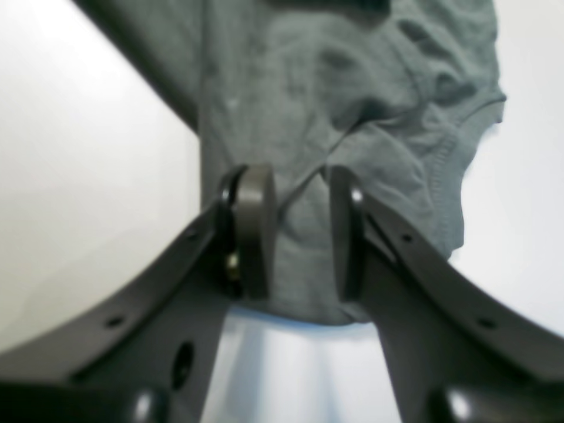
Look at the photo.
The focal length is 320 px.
Which is nearest the camera out of the surface at (524, 81) and the T-shirt located at (342, 87)? T-shirt located at (342, 87)
how far is it the surface at (301, 395) to the surface at (524, 81)
Measure in inches. Just the number. 13.6
is the surface at (396, 184) more distant from the lens than the surface at (301, 395)
Reply YES or NO. YES
